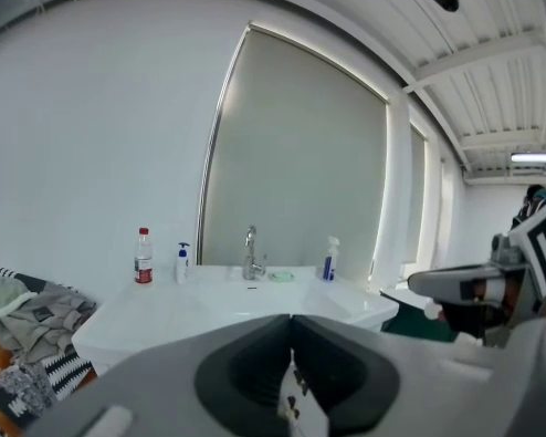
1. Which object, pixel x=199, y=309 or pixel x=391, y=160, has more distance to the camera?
Pixel x=391, y=160
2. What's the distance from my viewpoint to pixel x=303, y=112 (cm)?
107.6 centimetres
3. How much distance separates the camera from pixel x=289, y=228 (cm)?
107.5 centimetres
